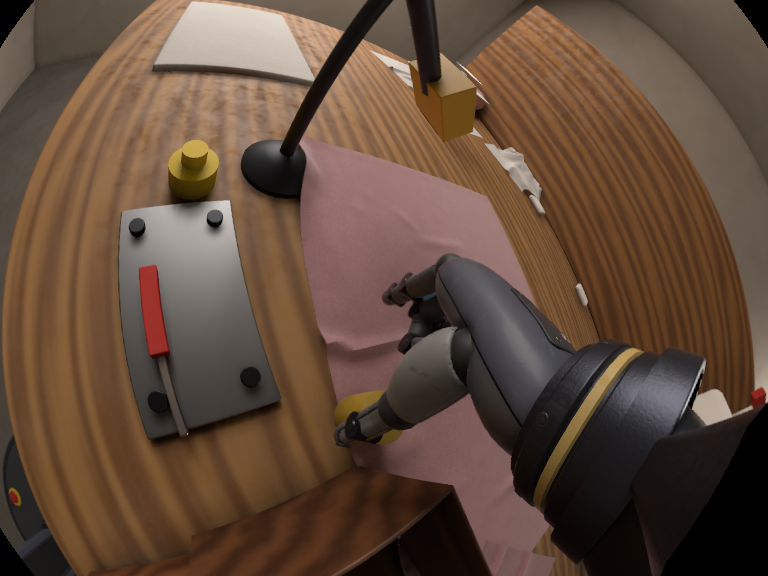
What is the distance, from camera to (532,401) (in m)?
0.063

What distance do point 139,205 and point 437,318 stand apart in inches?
12.43

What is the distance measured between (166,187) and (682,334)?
1.673 m

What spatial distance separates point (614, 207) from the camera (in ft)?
2.882

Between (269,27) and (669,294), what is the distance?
178.7cm

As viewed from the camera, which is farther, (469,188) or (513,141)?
(513,141)

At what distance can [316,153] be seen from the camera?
1.255 ft

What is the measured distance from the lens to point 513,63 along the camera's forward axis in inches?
40.37

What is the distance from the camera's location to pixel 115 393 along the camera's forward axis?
0.134m

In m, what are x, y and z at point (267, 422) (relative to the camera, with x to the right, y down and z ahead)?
(-0.104, 0.120, 0.208)

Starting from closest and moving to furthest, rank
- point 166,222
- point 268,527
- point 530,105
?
point 268,527 → point 166,222 → point 530,105

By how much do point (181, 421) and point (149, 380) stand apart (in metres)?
0.044

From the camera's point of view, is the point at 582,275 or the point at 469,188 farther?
the point at 582,275

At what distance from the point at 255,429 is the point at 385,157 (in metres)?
0.493

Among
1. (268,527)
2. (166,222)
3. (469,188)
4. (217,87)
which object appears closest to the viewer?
(268,527)

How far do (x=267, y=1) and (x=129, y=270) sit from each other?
2.465 meters

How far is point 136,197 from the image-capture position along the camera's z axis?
0.650 ft

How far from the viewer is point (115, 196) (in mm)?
181

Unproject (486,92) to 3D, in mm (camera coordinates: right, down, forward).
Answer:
(585, -1116, 1203)

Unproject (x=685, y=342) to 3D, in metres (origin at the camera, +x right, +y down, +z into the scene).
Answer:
(1.353, 0.245, 0.662)

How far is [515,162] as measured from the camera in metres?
1.150

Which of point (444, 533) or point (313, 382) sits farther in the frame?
point (313, 382)

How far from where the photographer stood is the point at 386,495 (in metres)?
0.155
